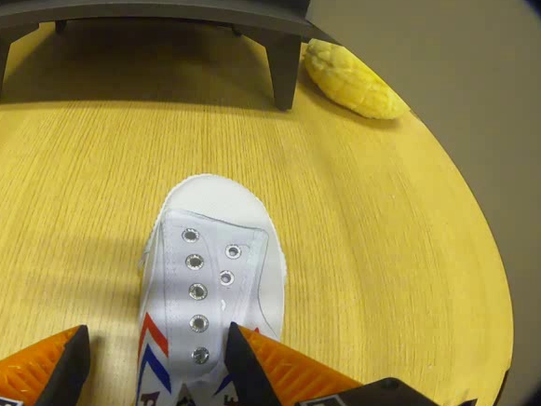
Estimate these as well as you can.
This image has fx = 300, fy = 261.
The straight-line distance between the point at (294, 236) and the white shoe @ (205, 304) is 4.5 inches.
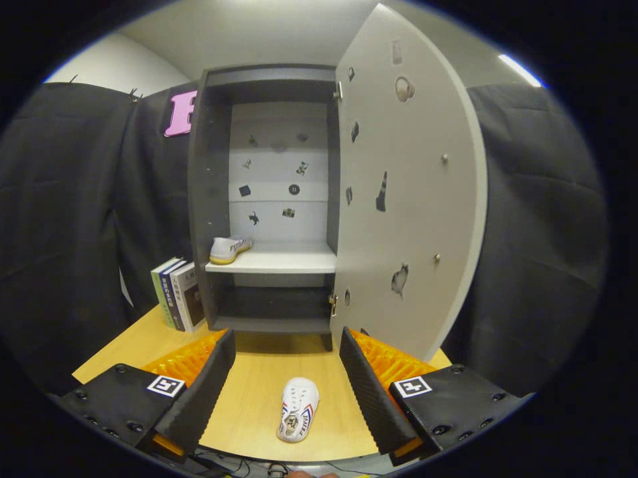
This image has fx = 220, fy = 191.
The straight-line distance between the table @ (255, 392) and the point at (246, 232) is 23.8 inches.
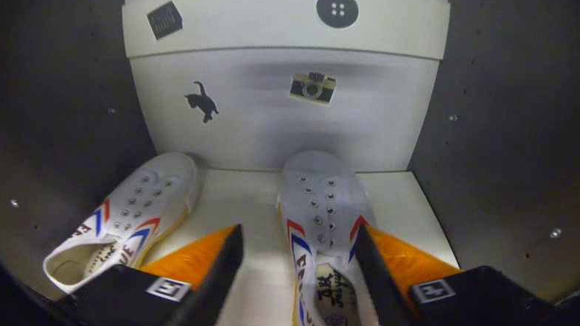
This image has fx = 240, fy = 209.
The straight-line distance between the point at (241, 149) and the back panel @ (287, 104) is 3.4 inches.
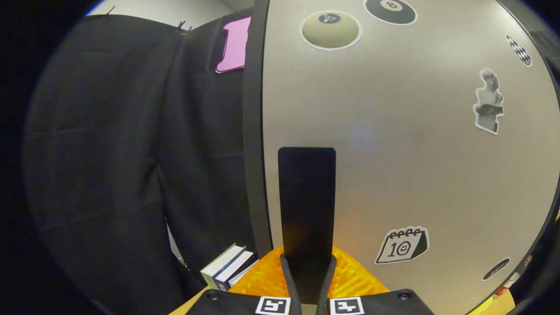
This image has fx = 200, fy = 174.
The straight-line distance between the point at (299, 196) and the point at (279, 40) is 5.1 inches.
